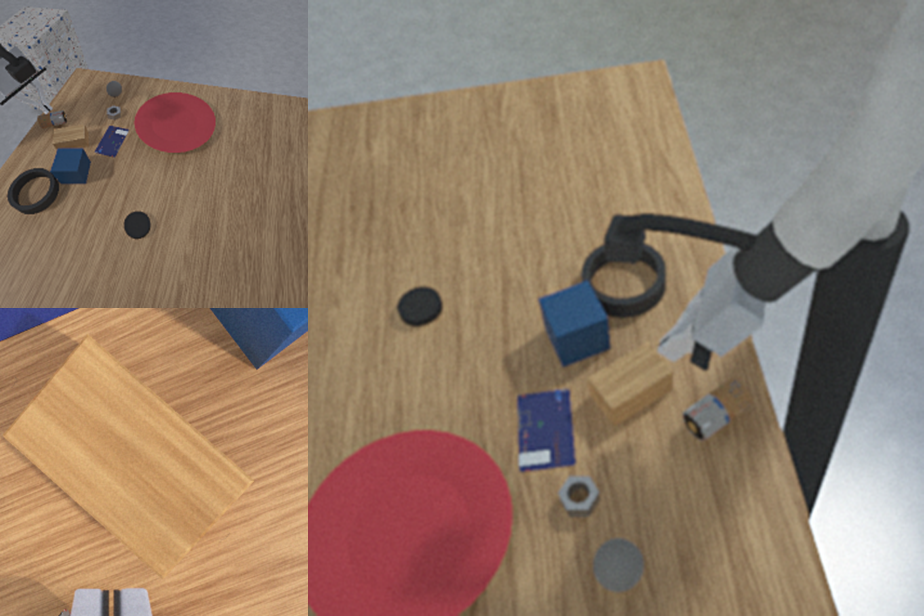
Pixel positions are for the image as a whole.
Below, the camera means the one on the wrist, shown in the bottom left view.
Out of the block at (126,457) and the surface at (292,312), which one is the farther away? block at (126,457)
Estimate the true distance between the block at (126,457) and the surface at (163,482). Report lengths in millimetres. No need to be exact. 14
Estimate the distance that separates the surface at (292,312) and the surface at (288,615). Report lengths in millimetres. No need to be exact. 114
